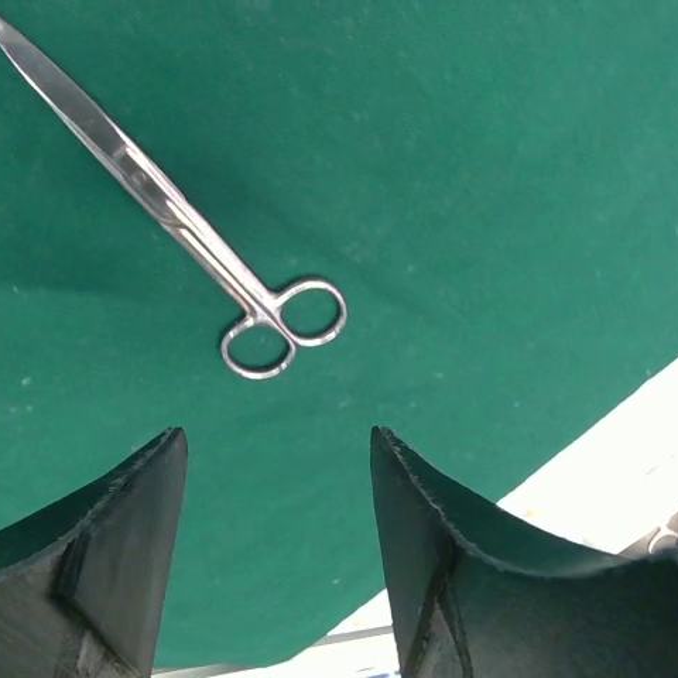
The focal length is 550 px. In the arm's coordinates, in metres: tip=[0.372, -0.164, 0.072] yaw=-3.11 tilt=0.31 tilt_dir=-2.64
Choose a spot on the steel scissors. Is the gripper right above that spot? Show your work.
Steel scissors: pixel (85, 119)
Spot straight below the gripper: (240, 315)
Gap right in the image: about -0.034 m
Gap up in the image: about 0.068 m
Image right, in the arm's axes = (cos(yaw), sin(yaw)) = (cos(-3.11), sin(-3.11)) = (-1.000, -0.032)
Image up, in the arm's axes = (-sin(yaw), cos(yaw)) = (0.032, -1.000)
Move = gap right * image right + gap up * image up = -0.034 * (-1.000, -0.032) + 0.068 * (0.032, -1.000) = (0.036, -0.067) m
Target = tip + move = (0.372, -0.164) + (0.036, -0.067) = (0.408, -0.231) m
Distance to move = sqrt(0.036^2 + (-0.067)^2) = 0.076 m
Lined up (within 0.02 m)? 0.076 >= 0.02, so no
